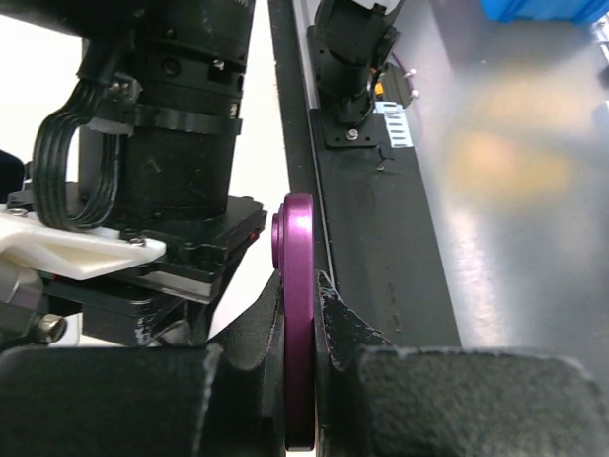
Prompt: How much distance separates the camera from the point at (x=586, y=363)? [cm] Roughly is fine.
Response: The camera is 44 centimetres from the point at (x=586, y=363).

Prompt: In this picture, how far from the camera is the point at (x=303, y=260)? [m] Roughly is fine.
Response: It's about 0.10 metres away.

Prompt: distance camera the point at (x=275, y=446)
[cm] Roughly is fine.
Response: Depth: 7 centimetres.

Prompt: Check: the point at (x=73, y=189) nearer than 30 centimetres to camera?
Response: yes

